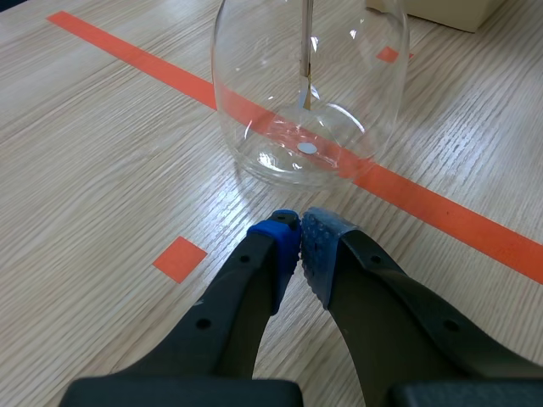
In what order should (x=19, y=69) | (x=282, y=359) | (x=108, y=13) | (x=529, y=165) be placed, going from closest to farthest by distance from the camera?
(x=282, y=359), (x=529, y=165), (x=19, y=69), (x=108, y=13)

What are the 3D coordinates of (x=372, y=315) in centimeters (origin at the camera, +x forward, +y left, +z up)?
(8.5, -2.5, -2.7)

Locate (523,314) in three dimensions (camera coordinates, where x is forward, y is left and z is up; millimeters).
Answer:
(138, -104, -44)

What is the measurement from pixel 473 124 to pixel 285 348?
173 mm

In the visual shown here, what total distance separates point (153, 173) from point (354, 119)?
5.08 inches

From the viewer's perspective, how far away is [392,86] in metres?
0.227

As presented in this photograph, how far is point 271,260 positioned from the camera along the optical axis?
0.323ft

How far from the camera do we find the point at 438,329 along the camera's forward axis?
0.065 m

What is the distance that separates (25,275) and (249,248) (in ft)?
0.465

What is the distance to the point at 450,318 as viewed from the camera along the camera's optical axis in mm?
68

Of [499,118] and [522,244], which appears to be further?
[499,118]

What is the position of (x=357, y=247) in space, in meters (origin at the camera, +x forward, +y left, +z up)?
(0.095, -0.024, -0.011)

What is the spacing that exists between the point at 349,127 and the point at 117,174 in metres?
0.146

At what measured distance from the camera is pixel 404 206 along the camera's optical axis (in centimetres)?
17.3

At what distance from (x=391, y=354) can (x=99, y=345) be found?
0.127 meters

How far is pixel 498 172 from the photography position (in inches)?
7.10

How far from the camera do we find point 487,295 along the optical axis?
143 millimetres

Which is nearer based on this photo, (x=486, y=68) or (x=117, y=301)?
(x=117, y=301)

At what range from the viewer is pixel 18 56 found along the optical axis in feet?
0.975

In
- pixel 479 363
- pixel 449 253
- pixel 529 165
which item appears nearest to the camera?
pixel 479 363

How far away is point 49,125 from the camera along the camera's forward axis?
0.237m

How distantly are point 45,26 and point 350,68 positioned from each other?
0.996 ft

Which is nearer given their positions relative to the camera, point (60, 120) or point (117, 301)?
point (117, 301)
